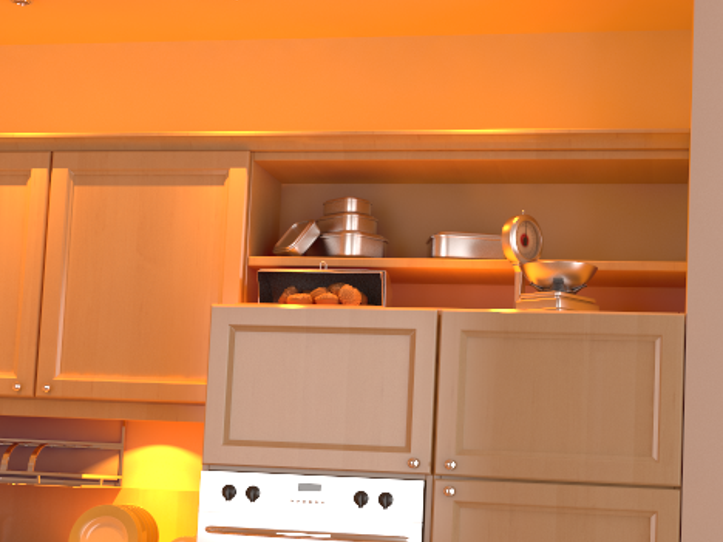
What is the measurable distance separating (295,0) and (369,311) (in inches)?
39.6

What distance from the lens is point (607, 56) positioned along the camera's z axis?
4.02 metres

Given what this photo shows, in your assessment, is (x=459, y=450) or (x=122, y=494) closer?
(x=459, y=450)

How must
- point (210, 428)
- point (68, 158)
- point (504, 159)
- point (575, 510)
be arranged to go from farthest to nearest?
1. point (68, 158)
2. point (504, 159)
3. point (210, 428)
4. point (575, 510)

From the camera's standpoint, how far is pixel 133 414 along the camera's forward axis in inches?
151

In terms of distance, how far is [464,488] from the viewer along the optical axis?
3.31 m

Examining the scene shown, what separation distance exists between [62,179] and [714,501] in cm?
203

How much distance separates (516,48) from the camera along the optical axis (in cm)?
409

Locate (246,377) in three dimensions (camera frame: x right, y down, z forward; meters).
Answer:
(-0.29, 0.27, 3.49)

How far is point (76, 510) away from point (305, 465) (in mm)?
1070

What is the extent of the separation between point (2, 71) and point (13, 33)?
0.17 meters

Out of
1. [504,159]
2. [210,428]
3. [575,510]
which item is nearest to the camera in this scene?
[575,510]

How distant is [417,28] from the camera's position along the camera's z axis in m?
4.09

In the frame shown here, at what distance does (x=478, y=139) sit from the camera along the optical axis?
12.2 feet

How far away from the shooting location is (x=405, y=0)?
12.7 ft

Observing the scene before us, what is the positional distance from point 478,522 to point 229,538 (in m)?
0.63

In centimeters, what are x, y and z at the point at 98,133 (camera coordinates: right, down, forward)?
(-75, -39, 395)

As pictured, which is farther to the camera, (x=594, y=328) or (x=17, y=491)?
(x=17, y=491)

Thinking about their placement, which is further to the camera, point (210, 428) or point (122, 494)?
point (122, 494)

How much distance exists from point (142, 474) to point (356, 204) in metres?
1.05

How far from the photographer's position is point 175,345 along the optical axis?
3.83 m

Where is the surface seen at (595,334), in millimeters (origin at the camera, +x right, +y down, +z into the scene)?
(567, 154, 3305)

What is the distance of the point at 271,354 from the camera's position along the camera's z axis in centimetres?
348
